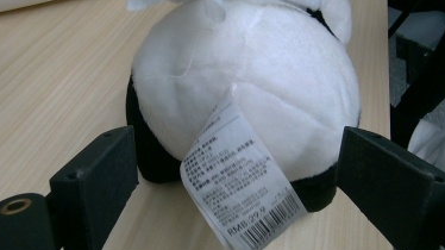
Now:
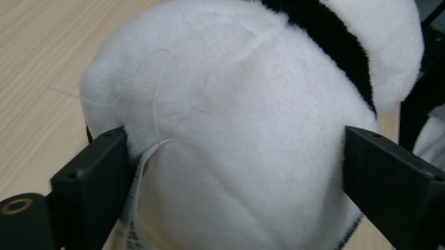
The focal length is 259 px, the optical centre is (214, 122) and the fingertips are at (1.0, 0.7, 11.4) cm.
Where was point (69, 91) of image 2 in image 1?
[102, 98]
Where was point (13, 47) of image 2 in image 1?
[52, 63]
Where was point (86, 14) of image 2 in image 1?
[112, 35]
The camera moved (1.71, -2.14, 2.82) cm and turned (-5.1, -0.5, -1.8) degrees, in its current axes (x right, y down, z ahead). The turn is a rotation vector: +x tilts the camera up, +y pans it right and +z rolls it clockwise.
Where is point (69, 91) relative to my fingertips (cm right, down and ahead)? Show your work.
Same point in image 1: (102, 98)
Lens distortion: small
With the camera's turn undone = (102, 98) rotated by (5.1, 0.5, 1.8) degrees = (104, 71)
Parallax in x = 104 - 69 = 35 px
Pixels from centre = 104 - 214 = -110 px
Depth = (focal length · move right - pixels from centre · move ahead) / parallax = (259 · 1.71 - (-110) · 2.82) / 35 = (442.89 - (-310.2)) / 35 = 753.09 / 35 = 21.5 cm
Right of the camera = (x - centre x) · depth / focal length = (69 - 214) · 21.5 / 259 = -12.0 cm
Down from the camera = (y - centre y) · depth / focal length = (91 - 122) · 21.5 / 259 = -2.6 cm
Offset = (right, down, depth) - fingertips = (-12.0, -2.6, 21.5) - (1.0, 0.7, 11.4) = (-13.0, -3.3, 10.1) cm
Between the fingers? no
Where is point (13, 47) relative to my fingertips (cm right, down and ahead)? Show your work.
Same point in image 1: (52, 63)
Lens distortion: small
With the camera's turn undone = (52, 63) rotated by (5.1, 0.5, 1.8) degrees = (53, 33)
Parallax in x = 53 - 13 = 40 px
Pixels from centre = 53 - 214 = -161 px
Depth = (focal length · move right - pixels from centre · move ahead) / parallax = (259 · 1.71 - (-161) · 2.82) / 40 = (442.89 - (-454.02)) / 40 = 896.91 / 40 = 22.4 cm
Right of the camera ≈ -17.5 cm
Down from the camera ≈ -6.6 cm
Offset = (right, down, depth) - fingertips = (-17.5, -6.6, 22.4) - (1.0, 0.7, 11.4) = (-18.5, -7.3, 11.0) cm
Between the fingers? no
